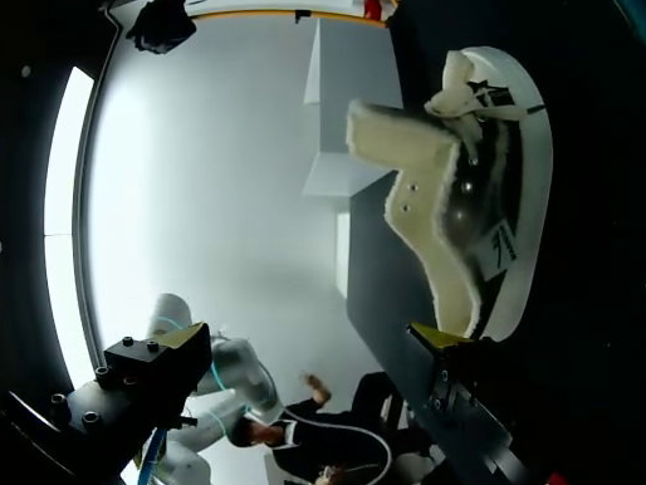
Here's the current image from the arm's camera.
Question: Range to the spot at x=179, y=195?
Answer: 1.48 metres

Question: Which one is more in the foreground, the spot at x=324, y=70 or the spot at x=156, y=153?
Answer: the spot at x=324, y=70

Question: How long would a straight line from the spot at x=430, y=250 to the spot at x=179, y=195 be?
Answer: 1.64 metres

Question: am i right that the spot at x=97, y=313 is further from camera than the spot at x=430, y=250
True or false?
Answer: true

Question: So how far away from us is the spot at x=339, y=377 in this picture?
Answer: 1.71 metres

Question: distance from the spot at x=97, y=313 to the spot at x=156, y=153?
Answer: 1.30 metres

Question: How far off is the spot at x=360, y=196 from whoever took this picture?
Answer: 0.65 metres

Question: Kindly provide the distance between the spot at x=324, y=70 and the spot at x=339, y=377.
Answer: 1.84 metres

